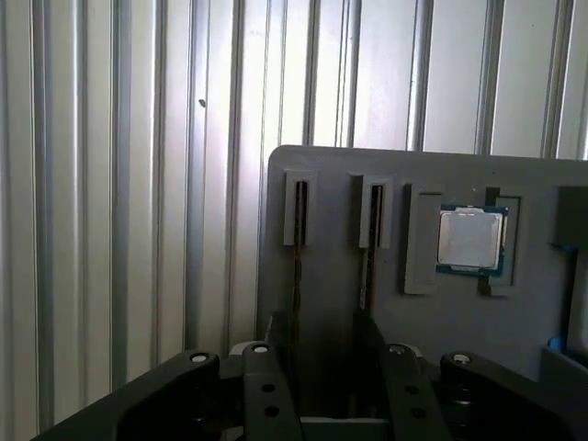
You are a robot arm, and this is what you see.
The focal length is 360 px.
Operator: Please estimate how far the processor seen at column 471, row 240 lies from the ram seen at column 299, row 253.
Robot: 91 mm
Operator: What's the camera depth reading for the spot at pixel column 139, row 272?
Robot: 197 mm
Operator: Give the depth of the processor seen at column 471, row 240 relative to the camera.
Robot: 190 mm
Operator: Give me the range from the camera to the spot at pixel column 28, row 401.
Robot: 200 mm
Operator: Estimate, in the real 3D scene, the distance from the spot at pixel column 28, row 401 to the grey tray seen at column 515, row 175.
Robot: 297 mm
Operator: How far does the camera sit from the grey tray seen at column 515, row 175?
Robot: 196 mm
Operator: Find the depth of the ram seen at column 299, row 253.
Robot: 184 mm
